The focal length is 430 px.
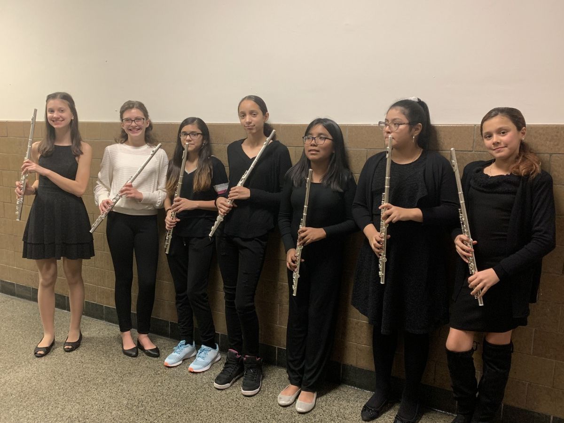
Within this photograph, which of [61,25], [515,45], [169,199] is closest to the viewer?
[515,45]

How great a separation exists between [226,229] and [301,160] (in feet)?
1.86

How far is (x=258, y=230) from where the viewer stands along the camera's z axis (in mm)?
2336

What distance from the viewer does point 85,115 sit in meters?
3.17

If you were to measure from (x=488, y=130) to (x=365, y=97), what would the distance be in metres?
0.67

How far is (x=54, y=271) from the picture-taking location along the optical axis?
2.76 metres

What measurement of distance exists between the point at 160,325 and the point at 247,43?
6.55 ft

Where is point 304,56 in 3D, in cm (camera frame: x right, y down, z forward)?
(12, -85, 235)

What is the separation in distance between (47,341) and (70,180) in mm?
1087

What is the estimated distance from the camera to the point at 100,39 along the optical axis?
9.89 ft

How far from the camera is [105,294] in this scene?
328 centimetres

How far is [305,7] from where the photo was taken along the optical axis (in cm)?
231

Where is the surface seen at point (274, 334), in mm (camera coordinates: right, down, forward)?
(-48, 758, 2645)

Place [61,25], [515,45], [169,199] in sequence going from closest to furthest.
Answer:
[515,45] < [169,199] < [61,25]

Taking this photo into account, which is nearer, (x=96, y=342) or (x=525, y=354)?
(x=525, y=354)

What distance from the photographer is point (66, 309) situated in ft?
11.5

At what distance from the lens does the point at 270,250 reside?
2580mm

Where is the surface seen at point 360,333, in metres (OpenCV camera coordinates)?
(0.44, 0.68, 2.38)

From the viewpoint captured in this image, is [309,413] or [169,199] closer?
[309,413]

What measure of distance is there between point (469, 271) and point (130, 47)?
2.53 m

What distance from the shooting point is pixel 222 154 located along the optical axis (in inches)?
106

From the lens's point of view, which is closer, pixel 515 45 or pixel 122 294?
pixel 515 45

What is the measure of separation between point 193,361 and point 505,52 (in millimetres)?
2345
